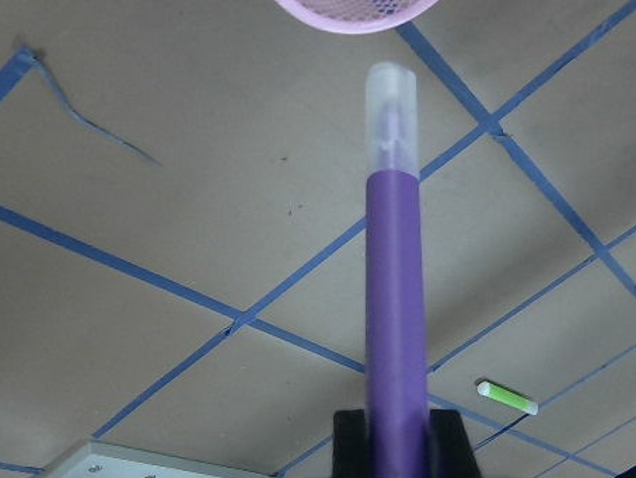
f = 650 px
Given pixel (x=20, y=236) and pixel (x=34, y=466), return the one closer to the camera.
That would be pixel (x=20, y=236).

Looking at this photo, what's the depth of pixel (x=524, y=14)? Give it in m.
That's 0.382 m.

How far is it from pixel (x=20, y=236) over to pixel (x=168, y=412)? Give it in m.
Best guess: 0.248 m.

